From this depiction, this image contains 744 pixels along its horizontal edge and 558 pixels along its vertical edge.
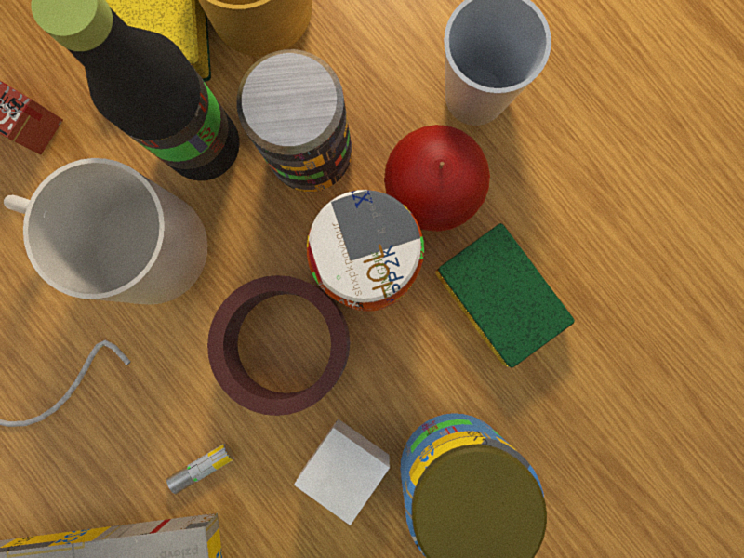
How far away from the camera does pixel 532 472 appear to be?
0.397 m

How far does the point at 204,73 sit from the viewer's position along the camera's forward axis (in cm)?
52.0

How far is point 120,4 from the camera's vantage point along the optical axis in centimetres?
50.0

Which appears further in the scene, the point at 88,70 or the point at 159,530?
the point at 159,530

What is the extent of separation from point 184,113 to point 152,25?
139mm

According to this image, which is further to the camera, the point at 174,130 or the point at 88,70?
the point at 174,130

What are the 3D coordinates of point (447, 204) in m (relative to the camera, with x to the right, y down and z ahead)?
(0.052, -0.051, 0.462)

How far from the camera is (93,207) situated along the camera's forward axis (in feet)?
1.634

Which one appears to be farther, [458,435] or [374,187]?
[374,187]

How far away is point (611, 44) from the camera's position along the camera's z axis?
53.3 cm

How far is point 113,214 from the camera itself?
1.725 feet

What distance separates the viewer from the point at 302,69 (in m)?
0.410

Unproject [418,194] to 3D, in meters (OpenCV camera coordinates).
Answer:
(0.032, -0.058, 0.462)

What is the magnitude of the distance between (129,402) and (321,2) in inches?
13.75

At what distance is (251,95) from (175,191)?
0.498 ft

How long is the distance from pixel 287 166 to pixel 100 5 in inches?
6.39

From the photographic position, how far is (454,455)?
38.1cm
